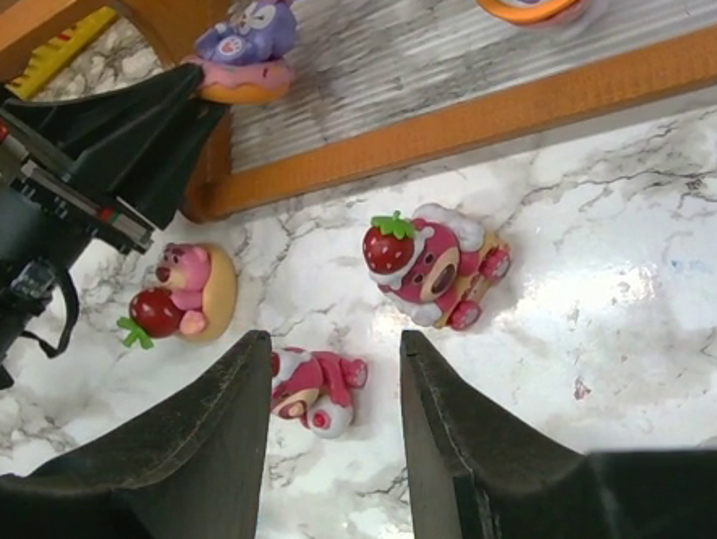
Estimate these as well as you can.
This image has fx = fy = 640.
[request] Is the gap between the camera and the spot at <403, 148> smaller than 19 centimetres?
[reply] no
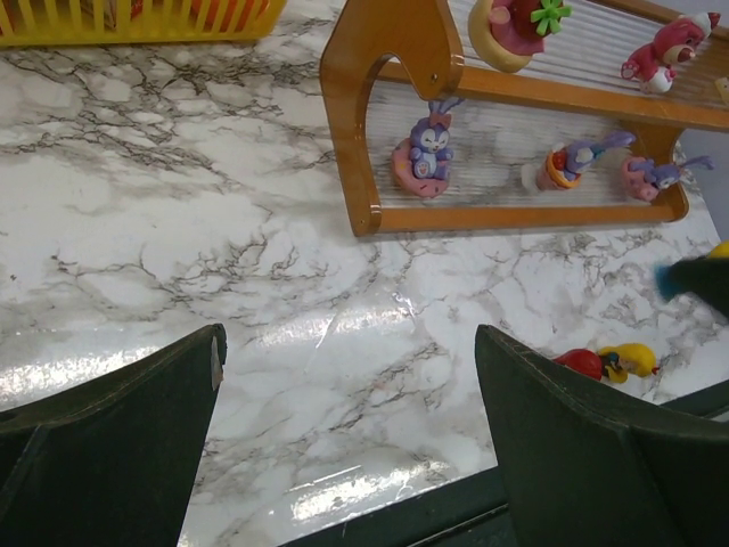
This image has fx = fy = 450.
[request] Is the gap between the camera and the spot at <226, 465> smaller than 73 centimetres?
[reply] yes
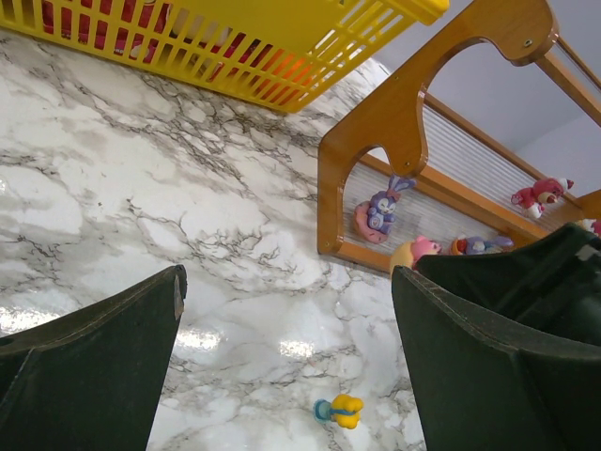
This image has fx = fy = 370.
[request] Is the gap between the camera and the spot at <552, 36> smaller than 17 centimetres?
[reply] no
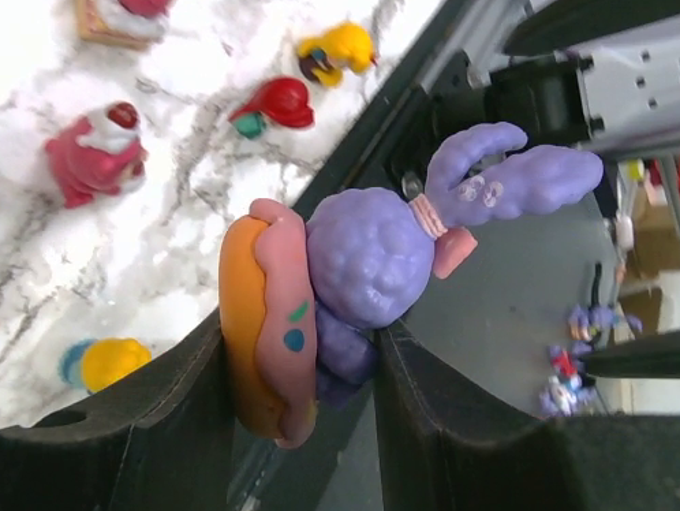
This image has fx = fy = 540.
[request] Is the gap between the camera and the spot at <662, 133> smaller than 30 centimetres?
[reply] no
